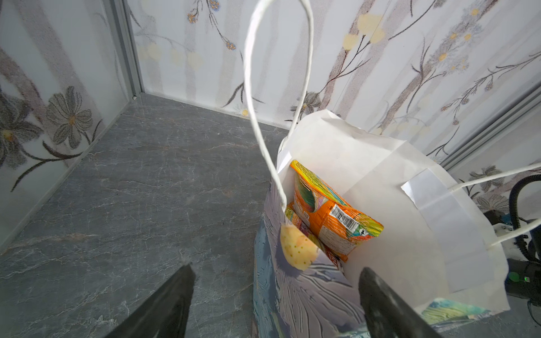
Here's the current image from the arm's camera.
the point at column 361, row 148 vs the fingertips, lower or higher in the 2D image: higher
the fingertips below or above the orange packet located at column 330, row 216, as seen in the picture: below
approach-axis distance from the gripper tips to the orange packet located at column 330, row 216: 5 inches
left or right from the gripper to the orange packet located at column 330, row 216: right
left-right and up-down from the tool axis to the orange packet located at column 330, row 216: right 3 inches, then down 3 inches
